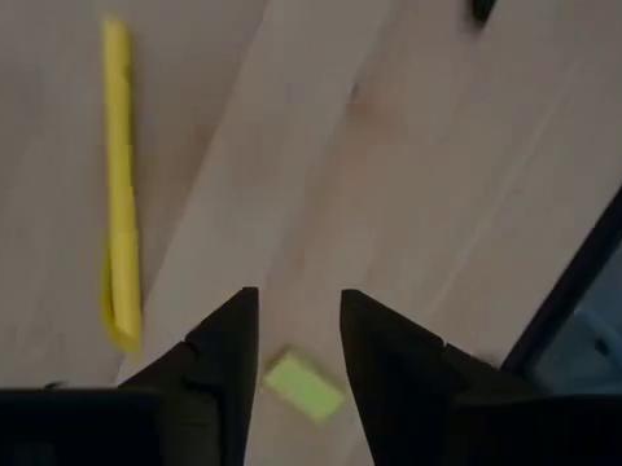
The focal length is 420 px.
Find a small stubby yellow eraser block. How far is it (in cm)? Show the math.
Pixel: (303, 386)
Opposite edges: (291, 405), (318, 369)
Apparent size = √((318 − 291)² + (405 − 369)²) = 45 px
Real size ≈ 2.5 cm
Distance from the camera = focal length × real size / apparent size = 420 × 2.5 / 45 = 23.3 cm
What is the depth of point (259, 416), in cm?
23.2
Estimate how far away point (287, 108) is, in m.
0.177
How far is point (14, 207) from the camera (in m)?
0.175
